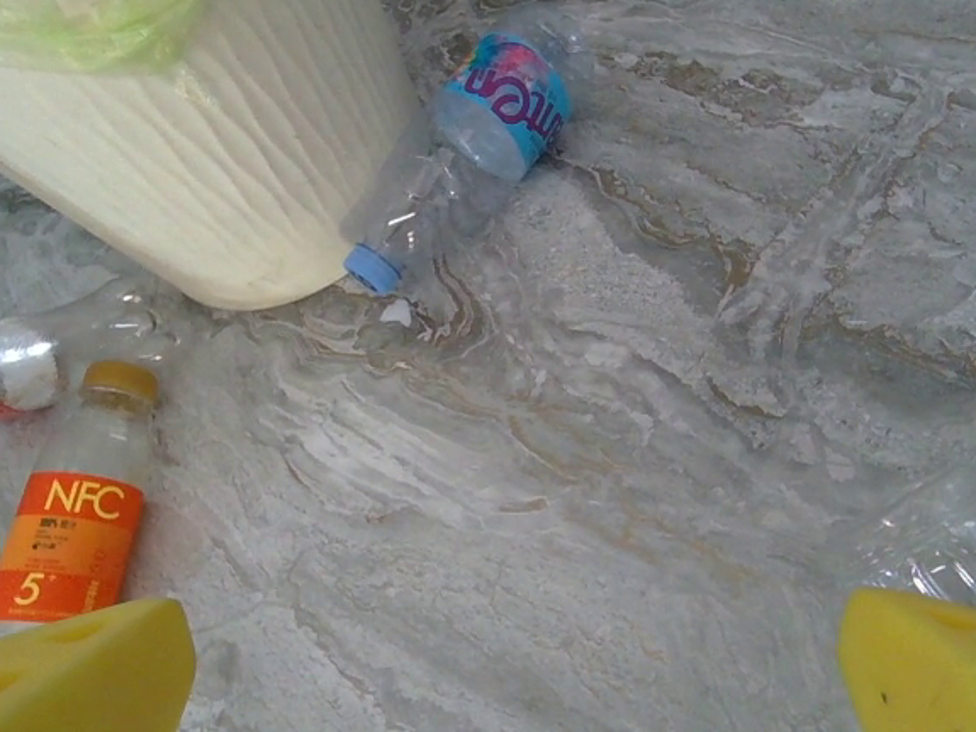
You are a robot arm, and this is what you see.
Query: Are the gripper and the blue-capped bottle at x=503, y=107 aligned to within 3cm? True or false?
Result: false
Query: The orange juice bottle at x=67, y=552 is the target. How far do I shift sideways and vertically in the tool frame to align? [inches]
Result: The alignment correction needed for the orange juice bottle at x=67, y=552 in the end effector's frame is 9in to the left and 6in down.
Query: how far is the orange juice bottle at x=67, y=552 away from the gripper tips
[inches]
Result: The distance separating the orange juice bottle at x=67, y=552 from the fingertips is 13in.
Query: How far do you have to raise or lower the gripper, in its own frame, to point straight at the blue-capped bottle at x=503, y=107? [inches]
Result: The gripper's vertical error to the blue-capped bottle at x=503, y=107, expressed in its own frame, is 2in up.
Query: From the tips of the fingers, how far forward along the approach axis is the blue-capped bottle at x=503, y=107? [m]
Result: Moving straight along its axis, the tool tip reaches the level of the blue-capped bottle at x=503, y=107 after 0.34m.
